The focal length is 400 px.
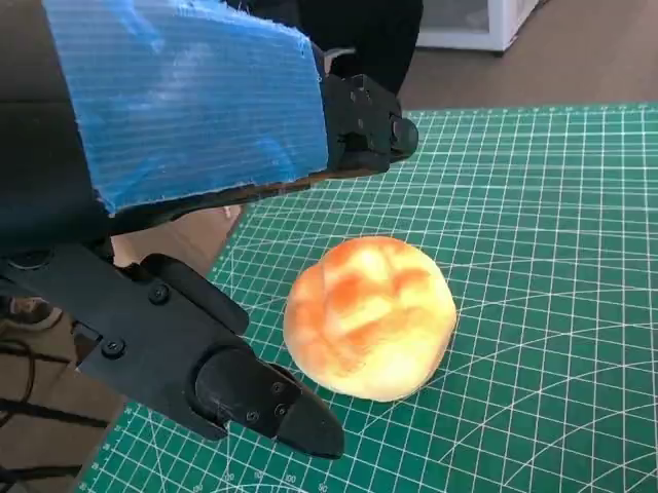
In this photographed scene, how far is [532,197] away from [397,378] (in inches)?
5.34

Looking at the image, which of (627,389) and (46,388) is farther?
(46,388)

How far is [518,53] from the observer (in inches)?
56.57

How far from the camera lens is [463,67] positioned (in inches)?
58.70

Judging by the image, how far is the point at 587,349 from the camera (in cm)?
17.0

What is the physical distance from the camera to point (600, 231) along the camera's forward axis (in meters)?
0.200

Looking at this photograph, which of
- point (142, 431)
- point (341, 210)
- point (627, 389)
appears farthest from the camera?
point (341, 210)

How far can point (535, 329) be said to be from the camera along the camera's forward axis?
182 millimetres

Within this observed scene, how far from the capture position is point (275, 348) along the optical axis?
21.8 cm

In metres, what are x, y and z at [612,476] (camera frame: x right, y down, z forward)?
(0.102, 0.082, 0.143)

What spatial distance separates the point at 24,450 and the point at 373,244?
4.280 ft

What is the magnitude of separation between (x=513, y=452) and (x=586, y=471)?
24mm

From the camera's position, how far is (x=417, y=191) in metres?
0.255

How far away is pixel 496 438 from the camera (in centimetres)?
16.1

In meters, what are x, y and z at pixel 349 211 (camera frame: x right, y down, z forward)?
(0.014, -0.025, 0.263)

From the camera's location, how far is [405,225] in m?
0.241

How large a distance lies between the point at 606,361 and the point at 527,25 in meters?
1.756

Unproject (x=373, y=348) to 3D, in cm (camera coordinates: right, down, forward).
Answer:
(1.8, 3.9, 15.8)

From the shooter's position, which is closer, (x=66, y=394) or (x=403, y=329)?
(x=403, y=329)

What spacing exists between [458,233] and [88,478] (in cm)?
23.4

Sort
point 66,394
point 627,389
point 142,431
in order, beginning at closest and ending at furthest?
point 627,389 → point 142,431 → point 66,394

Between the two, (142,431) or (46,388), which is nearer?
(142,431)

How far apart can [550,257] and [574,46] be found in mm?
1540
